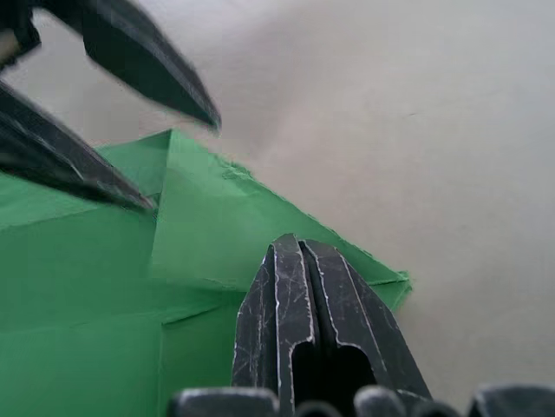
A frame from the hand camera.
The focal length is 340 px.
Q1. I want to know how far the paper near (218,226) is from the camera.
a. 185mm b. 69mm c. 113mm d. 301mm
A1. c. 113mm

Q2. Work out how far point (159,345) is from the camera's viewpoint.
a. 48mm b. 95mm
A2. b. 95mm

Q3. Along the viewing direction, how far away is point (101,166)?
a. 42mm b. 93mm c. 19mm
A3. b. 93mm

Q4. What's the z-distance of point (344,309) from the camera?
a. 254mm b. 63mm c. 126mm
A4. b. 63mm

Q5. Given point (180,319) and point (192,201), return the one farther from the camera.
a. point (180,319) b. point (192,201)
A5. b. point (192,201)

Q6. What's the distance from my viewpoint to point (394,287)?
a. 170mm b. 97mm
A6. b. 97mm

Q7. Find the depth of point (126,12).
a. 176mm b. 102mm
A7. b. 102mm

